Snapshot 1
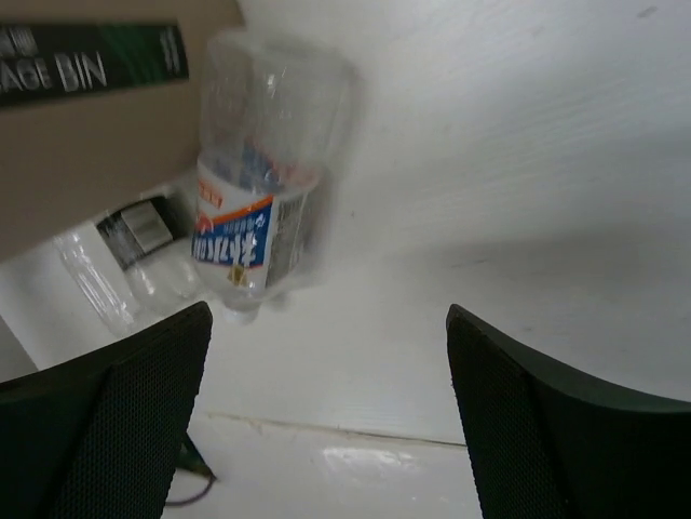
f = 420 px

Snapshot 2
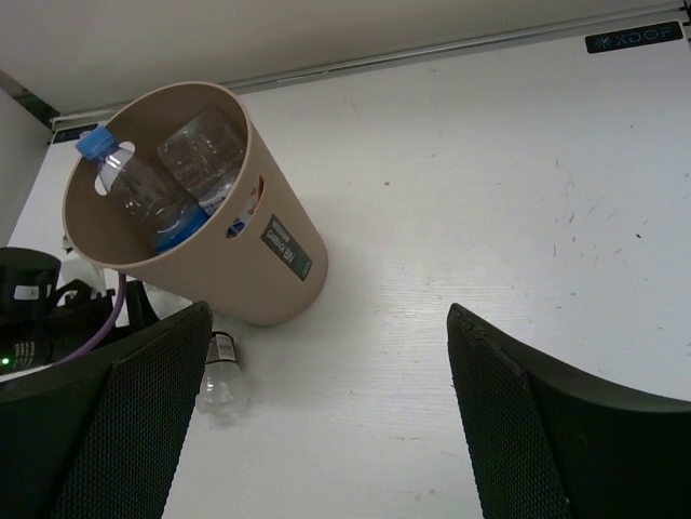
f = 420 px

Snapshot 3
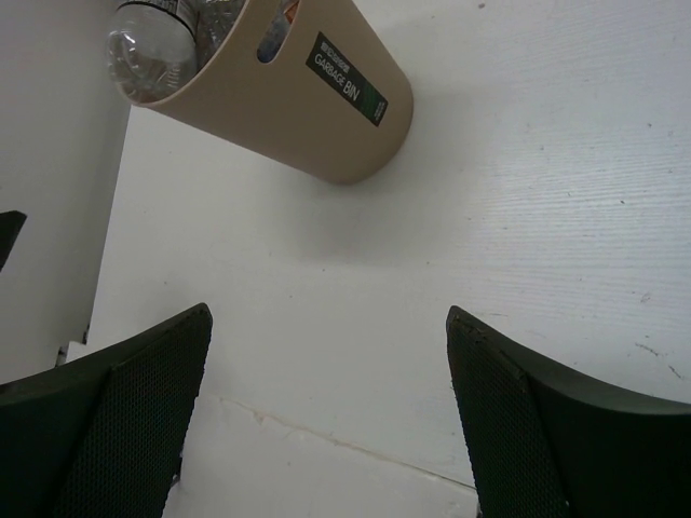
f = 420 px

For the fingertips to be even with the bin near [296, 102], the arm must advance 0.233 m.
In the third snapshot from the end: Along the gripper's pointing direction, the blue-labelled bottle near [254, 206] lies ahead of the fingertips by 0.092 m.
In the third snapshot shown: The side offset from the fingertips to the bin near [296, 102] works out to 0.035 m to the left.
